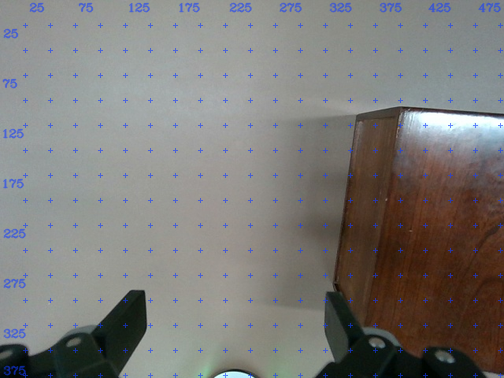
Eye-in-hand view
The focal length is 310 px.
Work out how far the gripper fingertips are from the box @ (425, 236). 0.32 metres, roughly.
